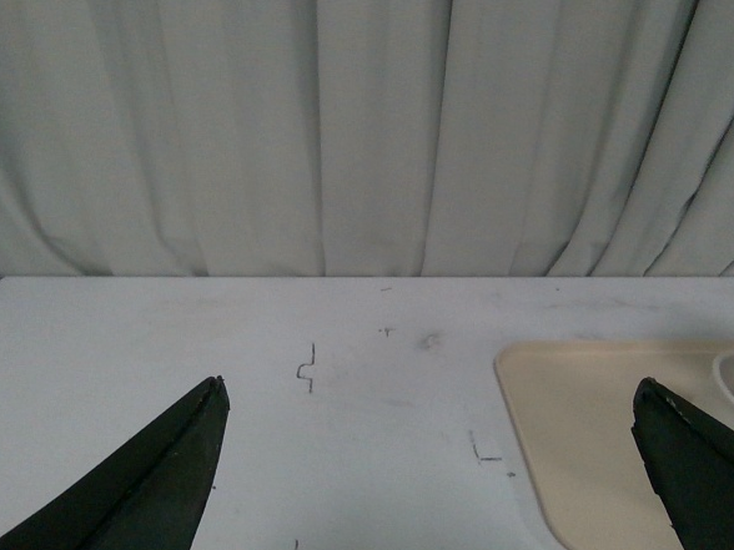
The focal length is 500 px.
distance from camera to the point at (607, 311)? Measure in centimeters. Approx. 57.3 cm.
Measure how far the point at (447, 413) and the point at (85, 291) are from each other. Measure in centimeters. Approx. 45.2 cm.
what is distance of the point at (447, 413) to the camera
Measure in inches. Approx. 17.0 in.
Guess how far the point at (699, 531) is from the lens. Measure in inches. Approx. 3.2 in.
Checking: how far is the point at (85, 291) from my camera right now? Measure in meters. Approx. 0.599 m.
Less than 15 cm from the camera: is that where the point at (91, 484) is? Yes.
